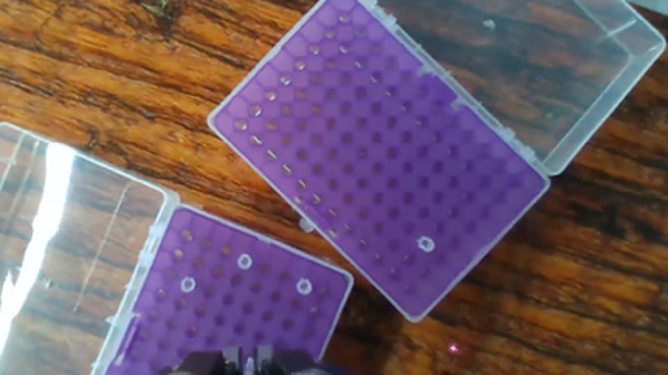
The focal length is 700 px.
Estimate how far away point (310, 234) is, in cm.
33.5
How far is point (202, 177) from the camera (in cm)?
33.4
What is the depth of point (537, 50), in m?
0.334
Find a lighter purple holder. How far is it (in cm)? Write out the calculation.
Location: (364, 137)
Endpoints: (275, 49), (485, 253)
Size in the image = sqrt((485 - 275)^2 + (253 - 49)^2) = 293 px
Real size ≈ 12.1 cm
Depth = focal length * real size / size in the image = 700 * 12.1 / 293 = 28.9 cm
